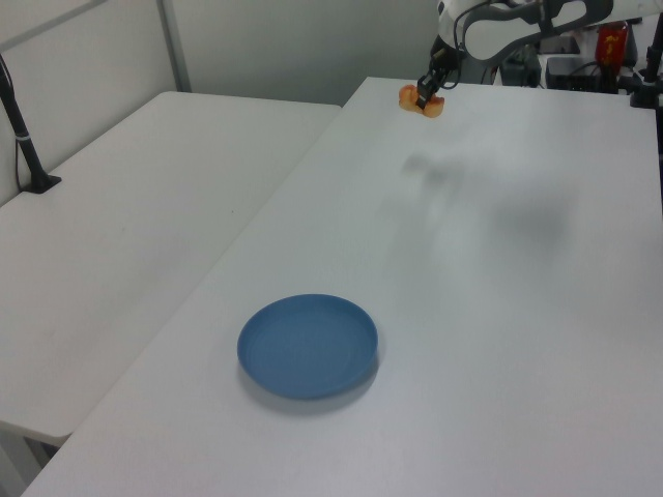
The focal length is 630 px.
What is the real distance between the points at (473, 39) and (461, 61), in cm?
18.3
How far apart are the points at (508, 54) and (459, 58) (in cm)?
19.3
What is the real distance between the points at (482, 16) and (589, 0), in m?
0.18
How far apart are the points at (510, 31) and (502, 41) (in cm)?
2.1
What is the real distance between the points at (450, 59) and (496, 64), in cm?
17.3
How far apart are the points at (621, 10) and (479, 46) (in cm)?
22.7
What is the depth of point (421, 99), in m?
1.39
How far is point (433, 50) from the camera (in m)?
1.29
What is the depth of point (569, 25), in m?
1.01
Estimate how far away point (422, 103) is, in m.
1.39
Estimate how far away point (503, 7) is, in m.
1.10
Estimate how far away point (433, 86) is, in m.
1.35
